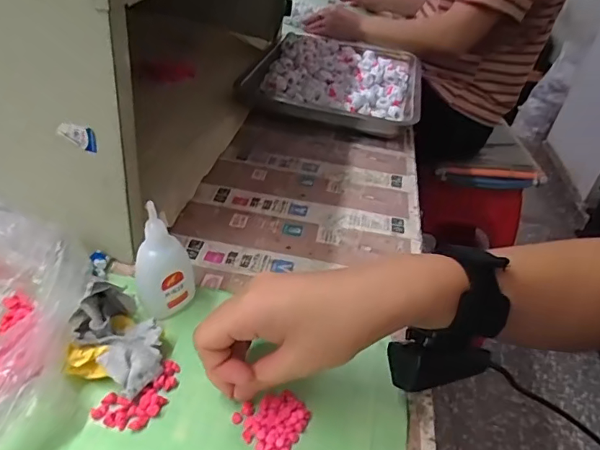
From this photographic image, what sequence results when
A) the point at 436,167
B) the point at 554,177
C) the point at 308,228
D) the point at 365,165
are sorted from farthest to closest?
1. the point at 554,177
2. the point at 436,167
3. the point at 365,165
4. the point at 308,228

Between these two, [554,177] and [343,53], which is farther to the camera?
[554,177]

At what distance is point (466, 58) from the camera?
832 mm

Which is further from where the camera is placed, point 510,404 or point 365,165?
point 510,404

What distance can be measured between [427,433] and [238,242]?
0.235 meters

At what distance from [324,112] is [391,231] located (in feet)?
0.656

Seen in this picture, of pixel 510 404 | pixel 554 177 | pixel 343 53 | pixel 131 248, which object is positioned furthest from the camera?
pixel 554 177

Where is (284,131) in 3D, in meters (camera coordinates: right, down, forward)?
(-0.020, -0.123, 0.649)

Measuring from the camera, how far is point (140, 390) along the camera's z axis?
0.324m

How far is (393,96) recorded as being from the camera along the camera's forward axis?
0.715m

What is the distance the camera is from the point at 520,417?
1128mm

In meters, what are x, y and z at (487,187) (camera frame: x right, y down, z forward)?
(0.369, -0.074, 0.974)

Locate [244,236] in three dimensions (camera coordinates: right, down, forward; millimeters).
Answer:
(-54, 12, 477)

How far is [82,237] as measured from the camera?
1.403ft

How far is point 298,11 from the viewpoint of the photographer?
980mm

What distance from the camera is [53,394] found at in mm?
307

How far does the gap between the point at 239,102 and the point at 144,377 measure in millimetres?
444

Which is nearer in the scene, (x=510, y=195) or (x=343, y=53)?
(x=343, y=53)

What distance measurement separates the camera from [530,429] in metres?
1.111

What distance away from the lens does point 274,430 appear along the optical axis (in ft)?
1.032

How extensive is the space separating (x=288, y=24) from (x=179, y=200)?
0.608 meters

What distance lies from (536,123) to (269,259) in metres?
1.481

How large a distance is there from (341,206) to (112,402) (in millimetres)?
301
